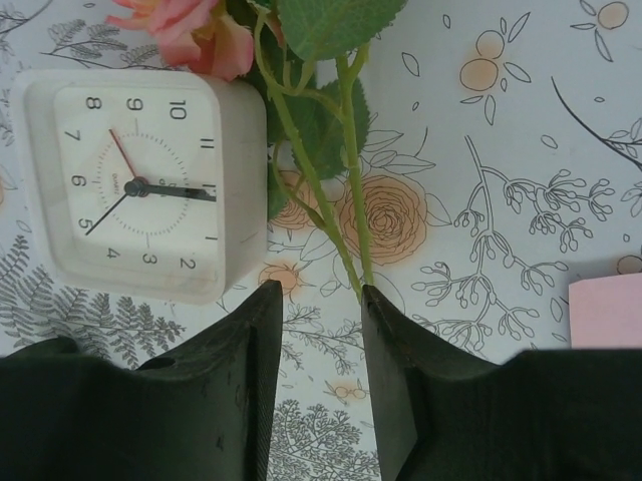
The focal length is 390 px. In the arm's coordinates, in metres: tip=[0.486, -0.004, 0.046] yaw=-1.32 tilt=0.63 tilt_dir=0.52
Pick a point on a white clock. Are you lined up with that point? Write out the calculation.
White clock: pixel (140, 190)
Going straight down, the gripper lands at: (333, 265)
Gap right in the image ≈ -0.068 m
Gap up in the image ≈ 0.038 m
Image right, in the arm's axes = (cos(yaw), sin(yaw)) = (cos(-1.32), sin(-1.32)) = (0.248, -0.969)
Image up, in the arm's axes = (-sin(yaw), cos(yaw)) = (0.969, 0.248)
Move = gap right × image right + gap up × image up = -0.068 × (0.248, -0.969) + 0.038 × (0.969, 0.248) = (0.020, 0.075) m
Target = tip + move = (0.486, -0.004) + (0.020, 0.075) = (0.506, 0.071) m
Distance to move = √(0.020² + 0.075²) = 0.078 m
Lined up (within 0.02 m)? 0.078 ≥ 0.02, so no
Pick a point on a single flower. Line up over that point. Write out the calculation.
Single flower: pixel (326, 140)
Going straight down, the gripper lands at: (333, 265)
Gap right in the image ≈ -0.002 m
Gap up in the image ≈ 0.055 m
Image right, in the arm's axes = (cos(yaw), sin(yaw)) = (cos(-1.32), sin(-1.32)) = (0.248, -0.969)
Image up, in the arm's axes = (-sin(yaw), cos(yaw)) = (0.969, 0.248)
Move = gap right × image right + gap up × image up = -0.002 × (0.248, -0.969) + 0.055 × (0.969, 0.248) = (0.053, 0.016) m
Target = tip + move = (0.486, -0.004) + (0.053, 0.016) = (0.539, 0.012) m
Distance to move = √(0.053² + 0.016²) = 0.055 m
Lined up before moving (within 0.02 m)? 0.055 ≥ 0.02, so no
